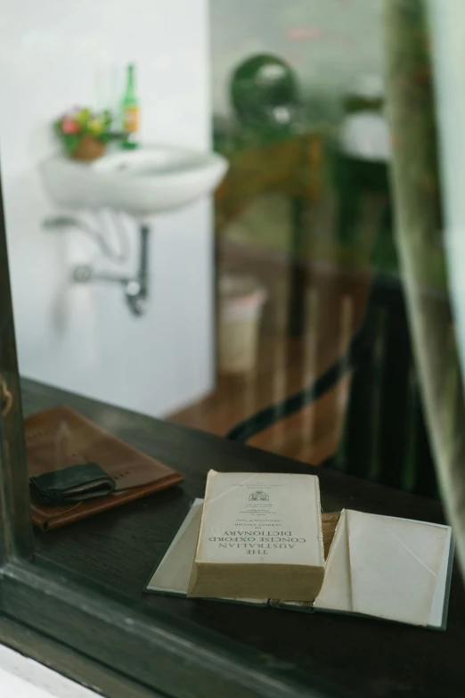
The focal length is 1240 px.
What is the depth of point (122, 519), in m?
1.617
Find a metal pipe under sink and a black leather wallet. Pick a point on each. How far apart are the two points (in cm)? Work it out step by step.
Metal pipe under sink: at (126, 282), depth ~ 312.9 cm
Black leather wallet: at (71, 485), depth ~ 164.0 cm
Gap in the image plane ~ 35.3 cm
Depth gap = 312.9 - 164.0 = 148.9 cm
Distance = sqrt(gap in the image plane**2 + depth gap**2) = sqrt(35.3**2 + 148.9**2) = 153.0 cm
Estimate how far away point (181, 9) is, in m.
3.224
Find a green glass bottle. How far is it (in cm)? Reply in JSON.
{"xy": [130, 111], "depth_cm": 306.0}
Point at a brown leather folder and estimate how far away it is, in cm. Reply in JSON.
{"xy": [82, 447], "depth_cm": 176.2}
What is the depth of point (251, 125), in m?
3.664
